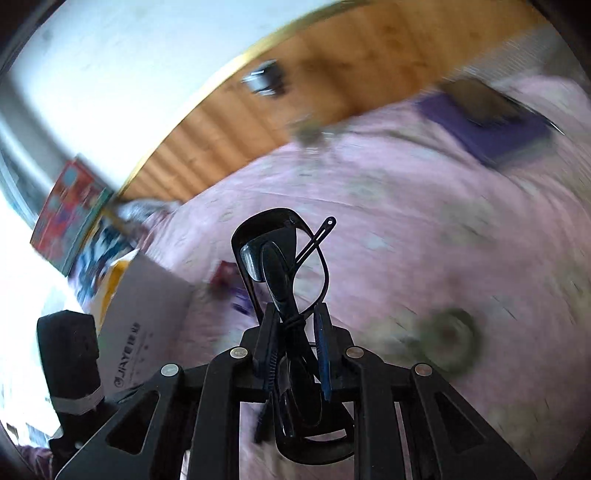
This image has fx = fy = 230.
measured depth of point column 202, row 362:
25 centimetres
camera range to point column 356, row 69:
30 centimetres
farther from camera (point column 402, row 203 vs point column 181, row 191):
Point column 181, row 191
